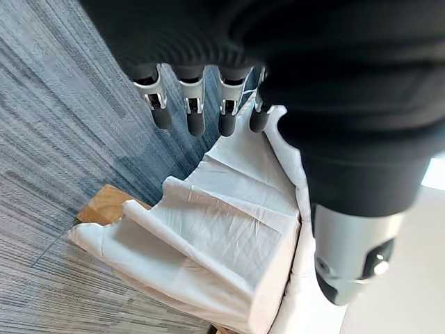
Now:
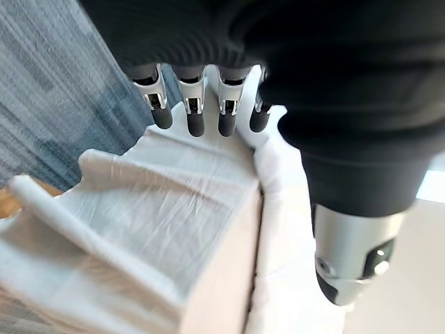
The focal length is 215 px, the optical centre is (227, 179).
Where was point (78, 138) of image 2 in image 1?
[142, 152]
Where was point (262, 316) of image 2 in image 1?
[293, 298]
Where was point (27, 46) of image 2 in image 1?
[108, 83]
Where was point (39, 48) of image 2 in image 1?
[116, 83]
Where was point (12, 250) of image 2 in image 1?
[130, 251]
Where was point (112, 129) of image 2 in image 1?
[165, 141]
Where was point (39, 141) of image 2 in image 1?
[117, 158]
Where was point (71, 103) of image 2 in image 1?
[138, 125]
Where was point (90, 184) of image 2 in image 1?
[171, 203]
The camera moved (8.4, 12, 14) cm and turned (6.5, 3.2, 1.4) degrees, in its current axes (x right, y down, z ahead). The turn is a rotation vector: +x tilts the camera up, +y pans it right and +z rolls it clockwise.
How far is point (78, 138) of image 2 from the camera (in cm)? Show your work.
Match in image 1: (142, 152)
Lens distortion: small
With the camera's turn undone = (142, 152) rotated by (-6.5, -3.2, -1.4) degrees = (128, 178)
Disparity in x = 128 − 78 = 50 px
Pixels from centre = 128 − 227 = -99 px
Depth = (focal length × move right − pixels from centre × move ahead) / disparity = (215 × 8.4 − (-99) × 14) / 50 = (1806 − (-1386)) / 50 = 3192 / 50 = 63.8 cm
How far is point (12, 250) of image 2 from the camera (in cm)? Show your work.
Match in image 1: (130, 251)
Lens distortion: small
With the camera's turn undone = (130, 251) rotated by (-6.5, -3.2, -1.4) degrees = (112, 285)
Disparity in x = 112 − 12 = 100 px
Pixels from centre = 112 − 227 = -115 px
Depth = (focal length × move right − pixels from centre × move ahead) / disparity = (215 × 8.4 − (-115) × 14) / 100 = (1806 − (-1610)) / 100 = 3416 / 100 = 34.2 cm
